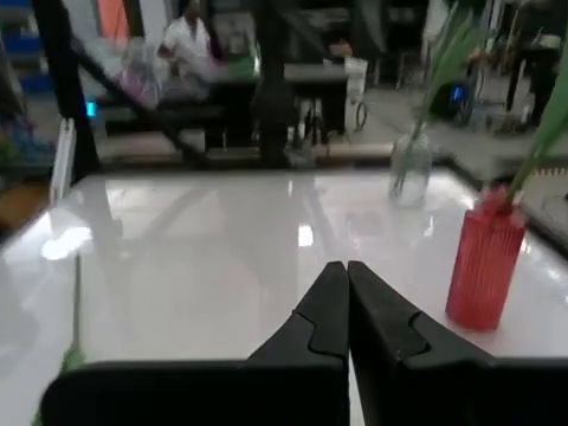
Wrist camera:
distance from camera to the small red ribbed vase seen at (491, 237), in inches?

12.9

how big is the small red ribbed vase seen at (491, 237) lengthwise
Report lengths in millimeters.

138

